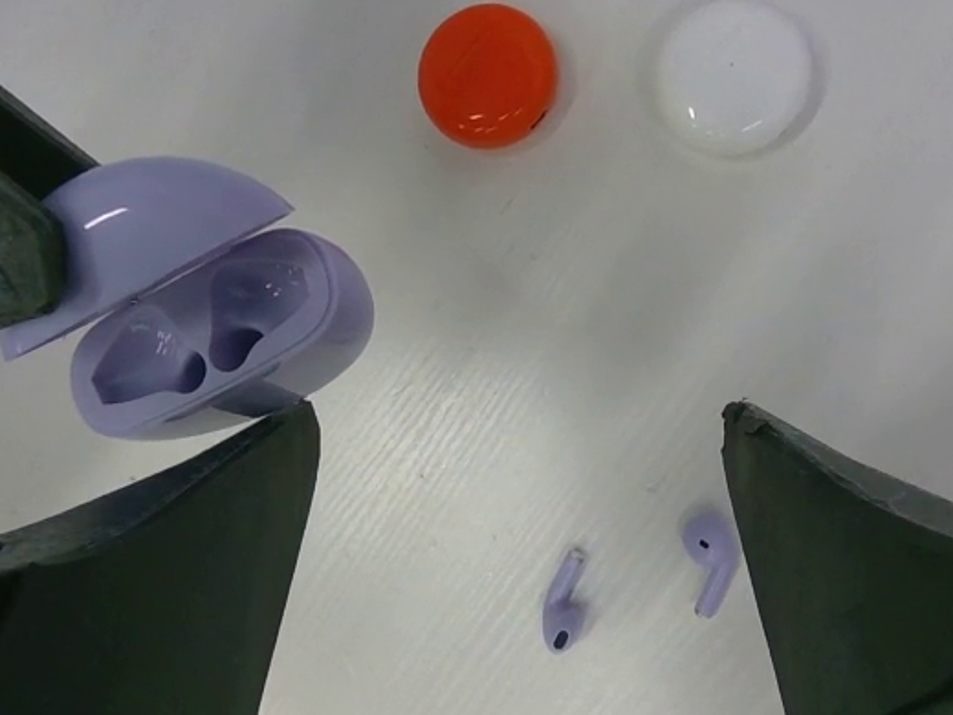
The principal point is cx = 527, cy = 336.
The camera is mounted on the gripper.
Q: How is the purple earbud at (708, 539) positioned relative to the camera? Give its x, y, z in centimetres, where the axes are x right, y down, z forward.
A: 5.7, 6.4, 22.5
